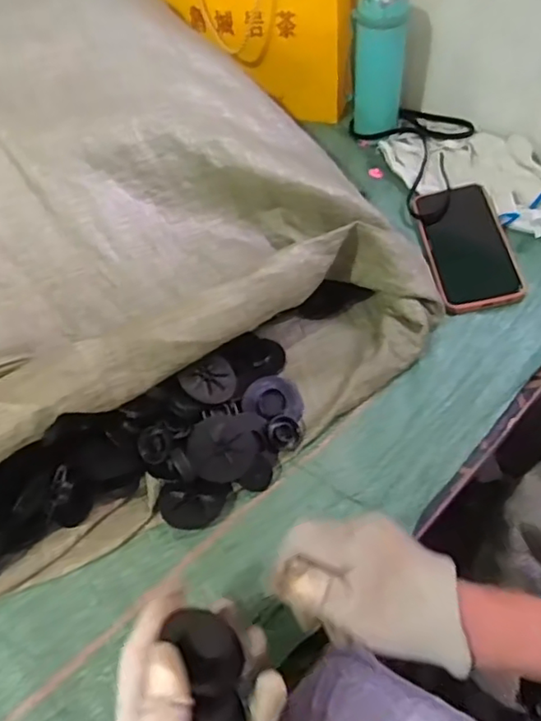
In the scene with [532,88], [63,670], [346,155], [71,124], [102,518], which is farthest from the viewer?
[346,155]

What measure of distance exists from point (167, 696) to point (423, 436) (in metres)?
0.279

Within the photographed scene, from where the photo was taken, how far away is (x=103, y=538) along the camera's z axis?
1.505 feet

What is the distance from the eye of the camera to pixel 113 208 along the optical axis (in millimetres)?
534

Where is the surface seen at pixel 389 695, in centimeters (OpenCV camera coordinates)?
(9.7, 27.3, 51.7)

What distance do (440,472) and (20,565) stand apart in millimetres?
321

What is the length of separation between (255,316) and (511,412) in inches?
8.97

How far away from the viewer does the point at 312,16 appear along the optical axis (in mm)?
672

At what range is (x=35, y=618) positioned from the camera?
432mm

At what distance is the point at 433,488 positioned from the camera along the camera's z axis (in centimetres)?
46.8

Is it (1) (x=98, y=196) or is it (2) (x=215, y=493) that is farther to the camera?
(1) (x=98, y=196)

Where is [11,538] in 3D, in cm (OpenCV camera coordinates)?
(-18.9, 12.8, 44.2)

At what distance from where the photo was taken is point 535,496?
60.4 cm

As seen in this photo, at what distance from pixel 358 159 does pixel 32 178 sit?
38.7 cm

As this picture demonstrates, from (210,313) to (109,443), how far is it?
0.128 m

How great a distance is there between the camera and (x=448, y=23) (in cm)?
65.6

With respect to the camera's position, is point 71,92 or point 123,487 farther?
point 71,92

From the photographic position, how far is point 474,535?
0.974 m

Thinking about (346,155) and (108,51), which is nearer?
(108,51)

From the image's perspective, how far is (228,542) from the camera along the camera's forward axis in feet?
1.488

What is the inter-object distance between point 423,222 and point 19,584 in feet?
1.646

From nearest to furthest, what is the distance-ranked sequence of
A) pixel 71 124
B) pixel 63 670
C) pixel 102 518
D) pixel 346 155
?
pixel 63 670 < pixel 102 518 < pixel 71 124 < pixel 346 155

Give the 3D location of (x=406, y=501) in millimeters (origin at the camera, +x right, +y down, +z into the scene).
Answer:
(103, 105, 464)
